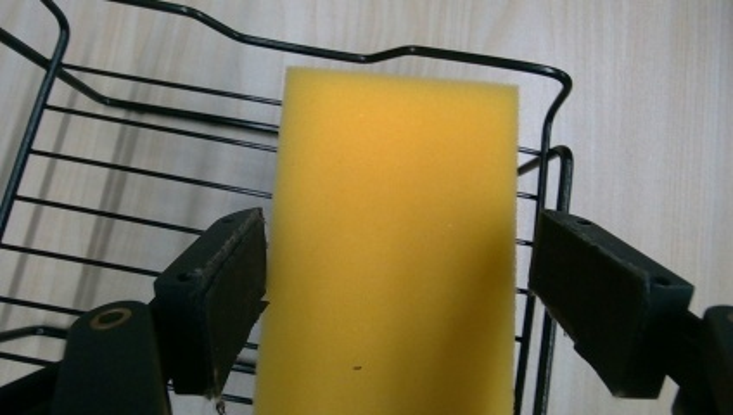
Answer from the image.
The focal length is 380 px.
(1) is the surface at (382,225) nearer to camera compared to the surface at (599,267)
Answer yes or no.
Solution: No.
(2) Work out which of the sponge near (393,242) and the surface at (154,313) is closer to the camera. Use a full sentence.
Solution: Comparing how far the sponge near (393,242) and the surface at (154,313) are from the camera, the nearer is the surface at (154,313).
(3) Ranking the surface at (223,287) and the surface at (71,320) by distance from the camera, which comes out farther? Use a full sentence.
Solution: When the surface at (223,287) and the surface at (71,320) are compared by camera distance, the farther is the surface at (71,320).
